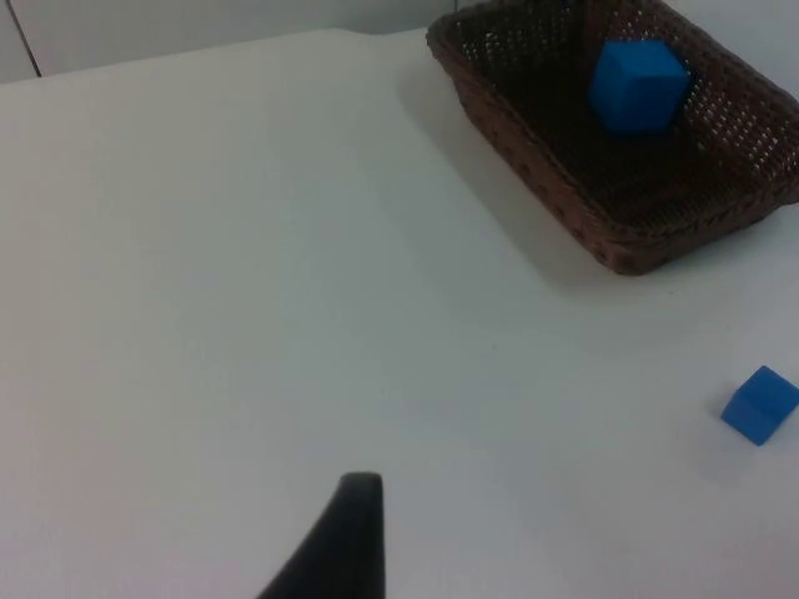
> I'm wondering how far the small blue block at pixel column 760, row 404 is from the basket at pixel column 537, row 150. [centimeters] No need to be exact.
Around 21 cm
> Next: the small blue block at pixel column 760, row 404 or the basket at pixel column 537, row 150, which is closer to the camera?
The small blue block
> From this photo, how wide is the large blue block at pixel column 637, row 85? [centimeters] No need to be exact.
Around 7 cm
